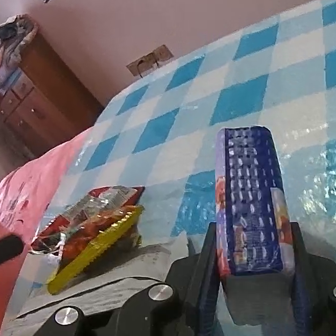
Q1. If I'm looking through this camera, how far away is the blue packet at (253,193)? [mm] Number only.
A1. 104

Q2. Going by depth from the camera, is the point at (17,131) the nearer one relative to the point at (244,56)?
A2. no

Q3. What distance is the point at (275,74) from the camera at? [mm] Number only.
A3. 270

